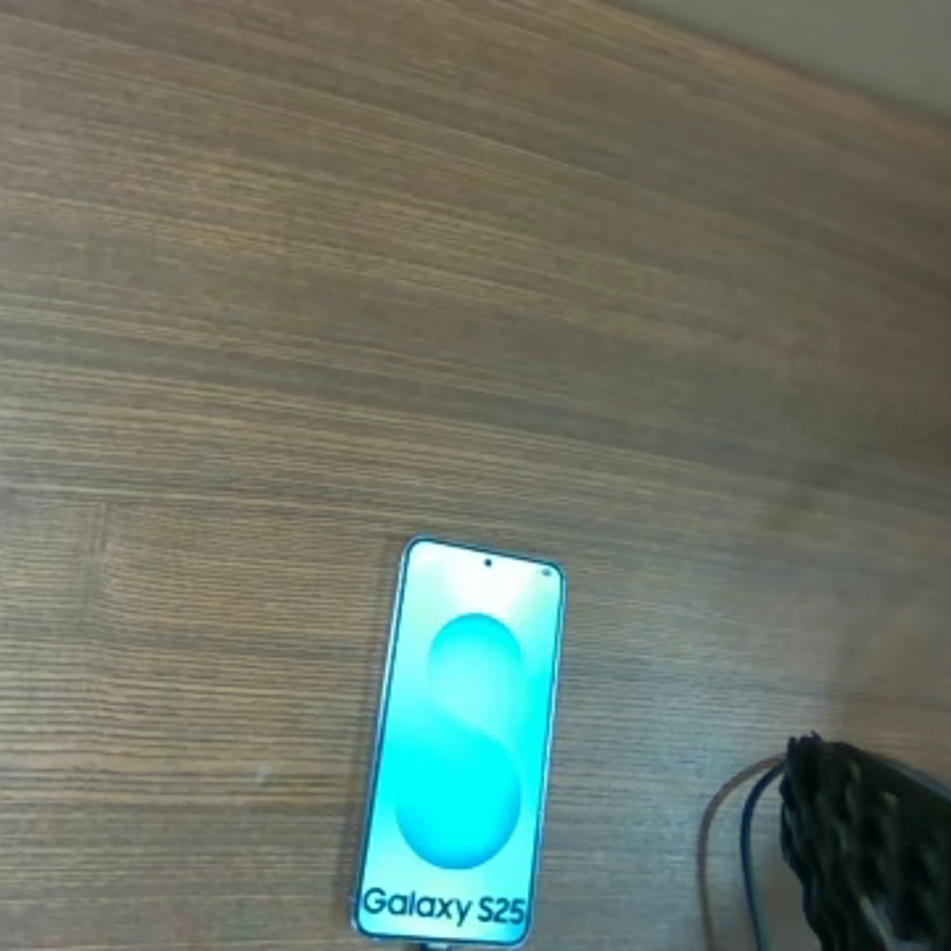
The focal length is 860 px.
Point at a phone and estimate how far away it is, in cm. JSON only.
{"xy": [447, 867], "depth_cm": 31.5}
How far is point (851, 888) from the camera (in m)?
0.09
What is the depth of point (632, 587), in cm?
37.3
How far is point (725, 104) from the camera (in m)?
0.45
